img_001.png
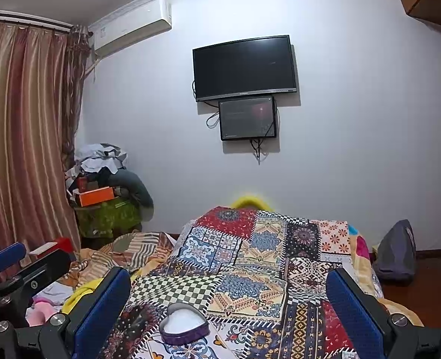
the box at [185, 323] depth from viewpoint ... 0.40 metres
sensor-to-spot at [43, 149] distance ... 1.58 metres
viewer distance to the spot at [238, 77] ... 1.53 metres
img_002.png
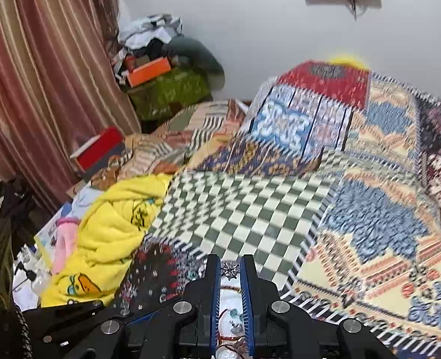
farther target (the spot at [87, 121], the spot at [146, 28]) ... The spot at [87, 121]
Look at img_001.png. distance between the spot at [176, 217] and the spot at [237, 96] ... 1.11 metres
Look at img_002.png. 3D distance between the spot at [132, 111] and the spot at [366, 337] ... 1.88 metres
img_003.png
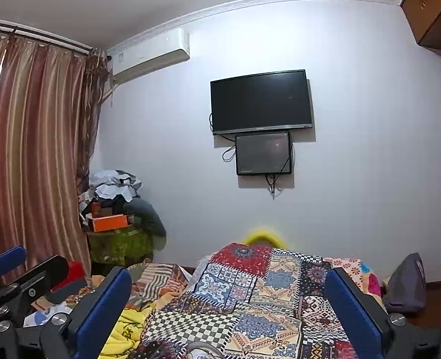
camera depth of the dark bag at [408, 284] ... 1.05 metres
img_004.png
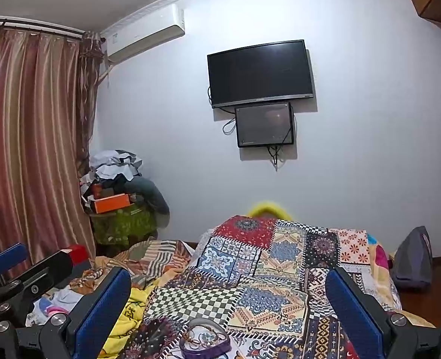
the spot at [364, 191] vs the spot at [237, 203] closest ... The spot at [364, 191]
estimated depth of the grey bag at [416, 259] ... 1.06 metres
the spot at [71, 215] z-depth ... 1.68 metres
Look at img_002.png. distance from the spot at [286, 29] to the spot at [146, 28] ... 0.90 metres
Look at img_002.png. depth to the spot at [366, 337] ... 0.05 metres
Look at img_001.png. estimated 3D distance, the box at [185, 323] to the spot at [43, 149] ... 1.96 metres
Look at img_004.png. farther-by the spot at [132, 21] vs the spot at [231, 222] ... 0.80 metres
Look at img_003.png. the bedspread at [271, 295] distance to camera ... 0.76 metres
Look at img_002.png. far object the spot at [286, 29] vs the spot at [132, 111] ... The spot at [132, 111]
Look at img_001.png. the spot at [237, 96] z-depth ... 1.58 metres
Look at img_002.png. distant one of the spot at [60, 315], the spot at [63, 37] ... The spot at [63, 37]
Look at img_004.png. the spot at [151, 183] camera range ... 1.86 metres
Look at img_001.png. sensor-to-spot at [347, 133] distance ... 1.43 metres
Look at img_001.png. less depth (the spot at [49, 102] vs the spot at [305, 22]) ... The spot at [305, 22]
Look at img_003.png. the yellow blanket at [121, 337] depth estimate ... 0.54 metres
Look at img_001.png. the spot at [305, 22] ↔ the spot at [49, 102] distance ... 2.24 metres
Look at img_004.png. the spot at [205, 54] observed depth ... 1.69 metres
